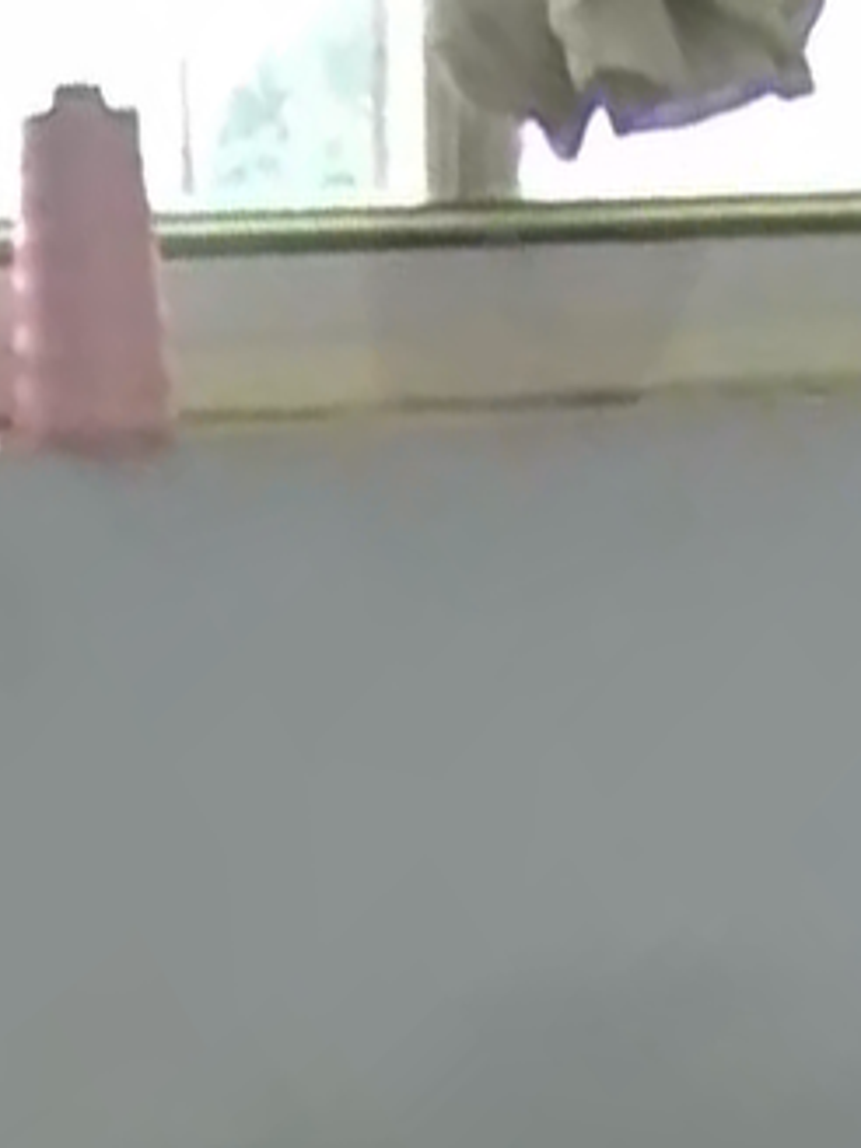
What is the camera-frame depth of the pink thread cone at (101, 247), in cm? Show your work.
Edges: (87, 84), (94, 454)
Actual size across the view: about 18.2 cm
Size in the image = sqrt((94 - 87)^2 + (454 - 84)^2) = 370 px
Focal length: about 2480 px
Depth = focal length * actual size / size in the image = 2480 * 18.2 / 370 = 122.0 cm
